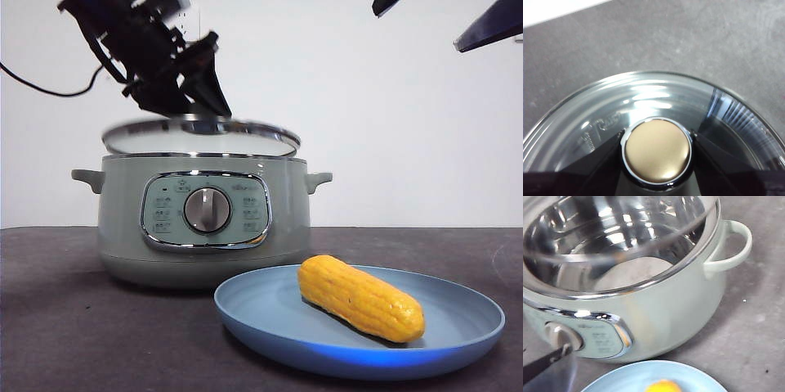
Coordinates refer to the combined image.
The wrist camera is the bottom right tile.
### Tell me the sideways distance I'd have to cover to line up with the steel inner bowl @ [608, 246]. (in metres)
0.114 m left.

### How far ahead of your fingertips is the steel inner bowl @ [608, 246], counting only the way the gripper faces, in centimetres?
Approx. 34.0 cm.

